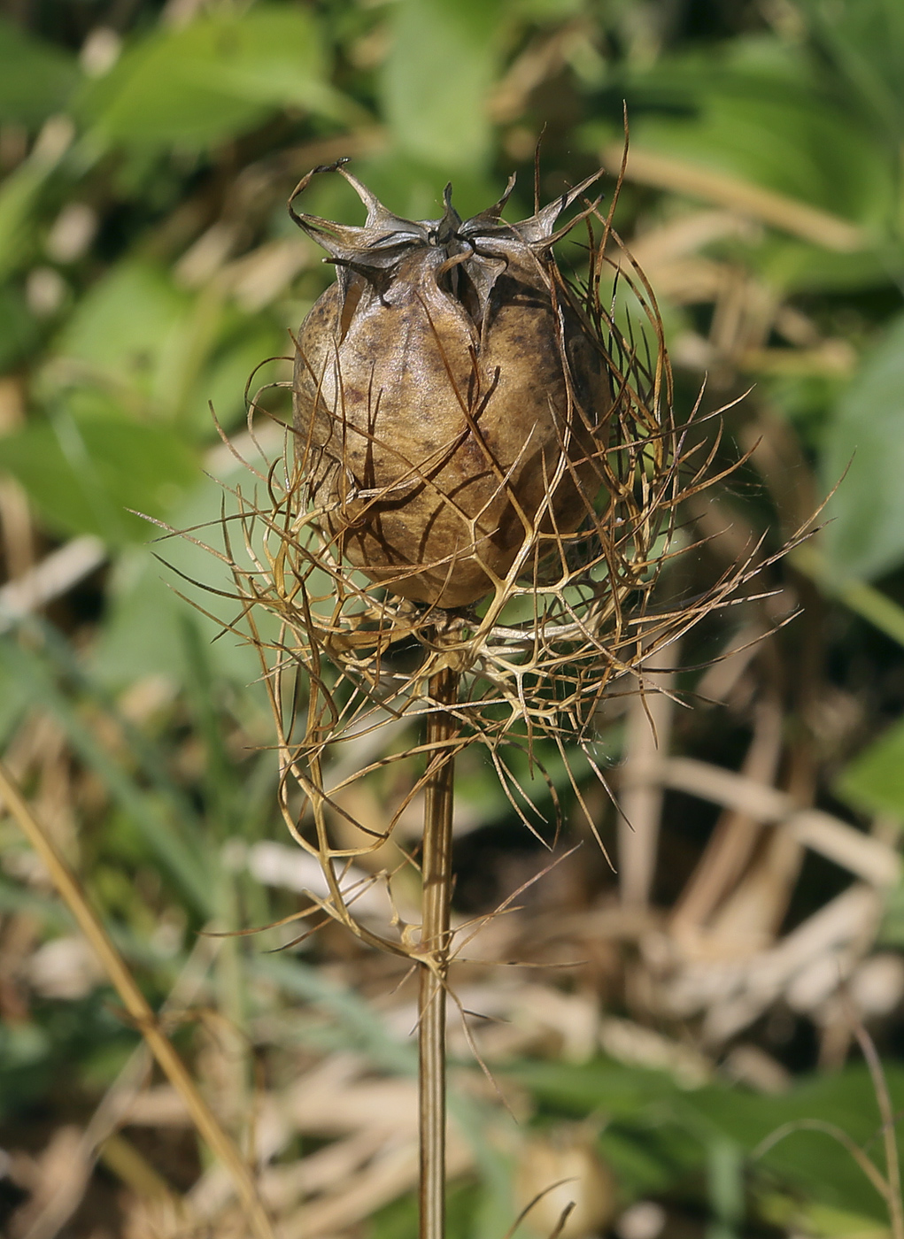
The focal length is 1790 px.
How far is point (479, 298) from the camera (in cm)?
12.9
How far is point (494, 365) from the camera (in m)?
0.129
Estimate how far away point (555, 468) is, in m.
0.133
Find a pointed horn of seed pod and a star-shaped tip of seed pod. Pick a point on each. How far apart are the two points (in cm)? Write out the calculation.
Pointed horn of seed pod: at (352, 237), depth: about 13.4 cm
Star-shaped tip of seed pod: at (428, 232), depth: about 13.1 cm
Difference across the image: about 0.6 cm
Depth difference = 13.4 - 13.1 = 0.3 cm
Distance = sqrt(difference across the image^2 + depth difference^2) = sqrt(0.6^2 + 0.3^2) = 0.7 cm
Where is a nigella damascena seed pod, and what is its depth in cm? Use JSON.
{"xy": [449, 399], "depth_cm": 12.8}
